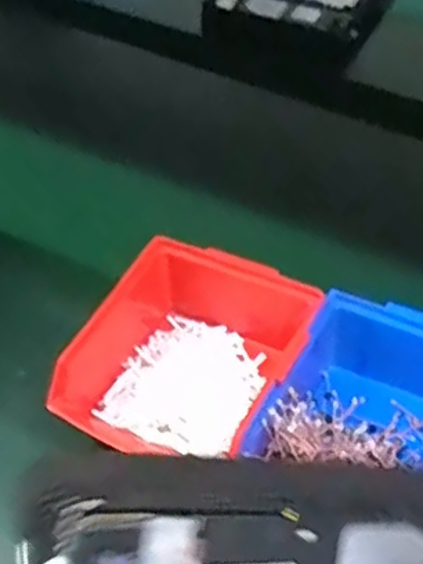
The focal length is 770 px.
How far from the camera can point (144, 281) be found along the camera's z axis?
484 millimetres

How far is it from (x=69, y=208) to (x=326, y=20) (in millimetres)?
325

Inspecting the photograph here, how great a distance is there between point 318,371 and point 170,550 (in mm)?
323

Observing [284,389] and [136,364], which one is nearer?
[284,389]

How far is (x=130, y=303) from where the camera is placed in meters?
0.482

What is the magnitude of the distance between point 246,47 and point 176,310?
1.353 ft

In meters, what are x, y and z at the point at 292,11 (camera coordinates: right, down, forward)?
(0.085, -0.276, 0.824)

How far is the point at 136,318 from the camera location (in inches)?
19.83

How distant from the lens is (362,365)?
1.567 ft

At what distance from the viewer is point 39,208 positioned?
0.766m

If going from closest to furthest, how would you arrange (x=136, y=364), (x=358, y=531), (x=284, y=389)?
(x=358, y=531), (x=284, y=389), (x=136, y=364)

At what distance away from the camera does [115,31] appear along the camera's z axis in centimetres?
92.6

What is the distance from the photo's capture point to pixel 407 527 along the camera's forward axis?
0.193 m

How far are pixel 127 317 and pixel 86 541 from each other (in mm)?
322

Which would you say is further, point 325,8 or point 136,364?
point 325,8

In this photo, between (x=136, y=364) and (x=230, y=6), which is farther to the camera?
(x=230, y=6)

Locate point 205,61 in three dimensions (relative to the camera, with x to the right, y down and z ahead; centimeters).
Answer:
(-0.5, -23.3, 85.5)

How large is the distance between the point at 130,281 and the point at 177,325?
0.062 metres

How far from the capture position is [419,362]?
1.501 ft

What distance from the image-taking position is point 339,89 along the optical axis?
2.720 feet

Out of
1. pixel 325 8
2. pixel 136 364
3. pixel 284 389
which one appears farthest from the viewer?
pixel 325 8

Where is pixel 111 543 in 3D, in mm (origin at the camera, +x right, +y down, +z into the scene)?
(-22, 59, 168)

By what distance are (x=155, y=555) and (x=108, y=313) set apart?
298 millimetres
